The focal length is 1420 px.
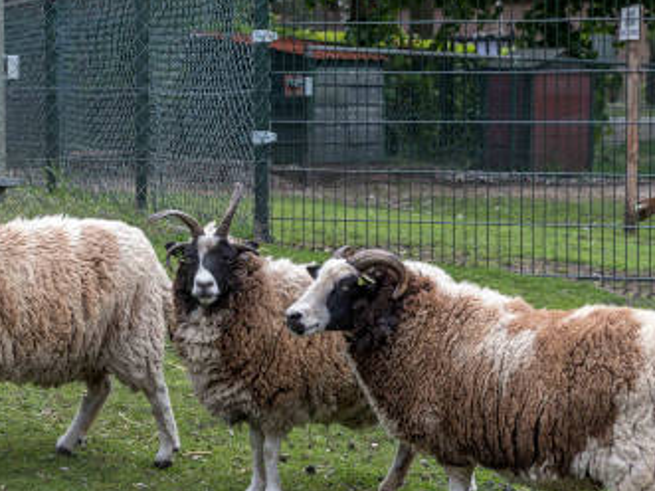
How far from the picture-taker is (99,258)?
7313 mm

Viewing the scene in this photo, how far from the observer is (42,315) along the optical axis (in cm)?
699

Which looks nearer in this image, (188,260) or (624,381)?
(624,381)

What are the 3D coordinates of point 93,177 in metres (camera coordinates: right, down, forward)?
(-1.97, -0.58, 11.90)

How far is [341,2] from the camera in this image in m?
13.2

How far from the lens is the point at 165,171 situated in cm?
1119

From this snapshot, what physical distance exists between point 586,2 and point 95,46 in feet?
26.5

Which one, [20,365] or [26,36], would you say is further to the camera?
[26,36]

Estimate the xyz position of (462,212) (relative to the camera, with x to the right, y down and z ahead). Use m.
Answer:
(1.06, -0.26, 11.29)

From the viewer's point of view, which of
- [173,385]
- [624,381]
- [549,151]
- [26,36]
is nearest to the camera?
[624,381]

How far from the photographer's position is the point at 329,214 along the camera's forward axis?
11366mm

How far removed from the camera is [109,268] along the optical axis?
730 cm

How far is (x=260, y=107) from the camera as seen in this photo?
1051cm

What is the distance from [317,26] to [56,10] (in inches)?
100

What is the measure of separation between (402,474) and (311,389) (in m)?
0.66

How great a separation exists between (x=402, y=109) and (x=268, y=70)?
120 centimetres

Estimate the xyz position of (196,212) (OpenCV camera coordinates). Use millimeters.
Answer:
(-986, -247, 10708)

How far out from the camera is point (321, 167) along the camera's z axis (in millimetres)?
11195

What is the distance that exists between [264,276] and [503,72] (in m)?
4.08

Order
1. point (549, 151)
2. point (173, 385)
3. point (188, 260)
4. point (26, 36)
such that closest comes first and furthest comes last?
point (188, 260), point (173, 385), point (549, 151), point (26, 36)

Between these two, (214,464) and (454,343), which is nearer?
(454,343)

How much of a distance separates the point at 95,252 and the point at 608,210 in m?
5.71

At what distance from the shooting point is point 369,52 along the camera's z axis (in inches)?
445
